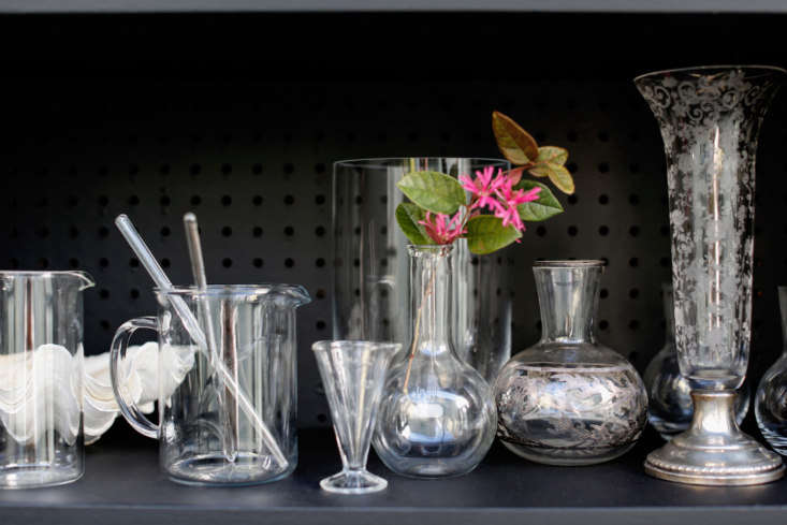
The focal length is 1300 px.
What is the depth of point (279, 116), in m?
1.140
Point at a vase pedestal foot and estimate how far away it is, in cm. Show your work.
Pixel: (714, 449)
Edge pixels: (651, 452), (781, 458)
Size in the image = √((781 - 651)² + (458 - 452)²) = 130 px
Physical size ≈ 9.1 cm
Depth = focal length · physical size / size in the image = 1300 · 9.1 / 130 = 91.0 cm
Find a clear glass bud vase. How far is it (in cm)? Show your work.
Pixel: (433, 385)
Edge pixels: (431, 246), (435, 476)
Size in the image = √((435 - 431)² + (476 - 246)²) = 230 px
Physical size ≈ 16.2 cm
Depth = focal length · physical size / size in the image = 1300 · 16.2 / 230 = 91.6 cm
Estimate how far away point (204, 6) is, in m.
0.850
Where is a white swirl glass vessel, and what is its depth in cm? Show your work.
Pixel: (568, 379)
Edge pixels: (566, 261), (570, 463)
Size in the image = √((570 - 566)² + (463 - 261)²) = 202 px
Physical size ≈ 14.8 cm
Depth = focal length · physical size / size in the image = 1300 · 14.8 / 202 = 95.2 cm
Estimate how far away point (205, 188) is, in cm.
114.0
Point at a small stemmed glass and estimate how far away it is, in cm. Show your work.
Pixel: (353, 406)
Edge pixels: (353, 341), (353, 493)
Size in the image = 493 - 341 = 152 px
Physical size ≈ 10.2 cm
Depth = focal length · physical size / size in the image = 1300 · 10.2 / 152 = 87.2 cm
